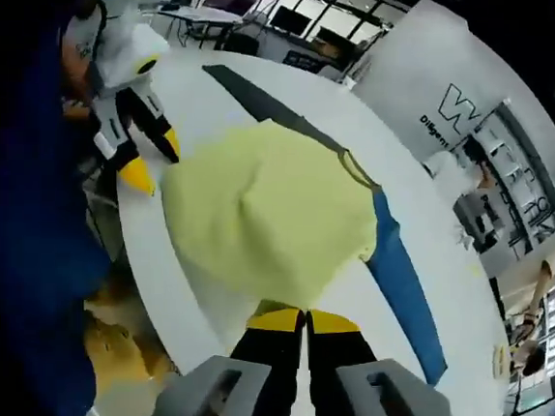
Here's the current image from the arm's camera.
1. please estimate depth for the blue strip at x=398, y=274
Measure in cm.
30.8 centimetres
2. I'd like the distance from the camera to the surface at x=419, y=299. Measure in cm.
29.6 centimetres
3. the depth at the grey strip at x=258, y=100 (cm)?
45.4 centimetres
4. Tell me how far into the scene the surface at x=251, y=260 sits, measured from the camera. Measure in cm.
22.0 centimetres
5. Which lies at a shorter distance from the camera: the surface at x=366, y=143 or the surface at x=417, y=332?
the surface at x=417, y=332
